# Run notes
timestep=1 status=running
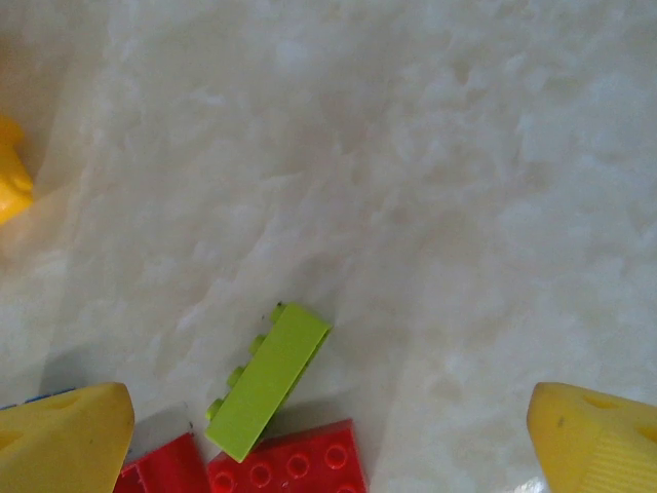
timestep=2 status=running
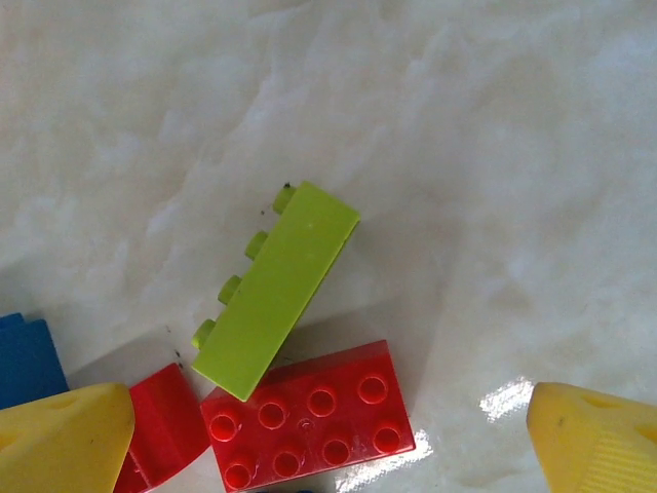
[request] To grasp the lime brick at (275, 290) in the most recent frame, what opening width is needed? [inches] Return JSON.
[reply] {"value_in": 0.8}
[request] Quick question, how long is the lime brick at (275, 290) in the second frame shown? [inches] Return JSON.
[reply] {"value_in": 2.5}
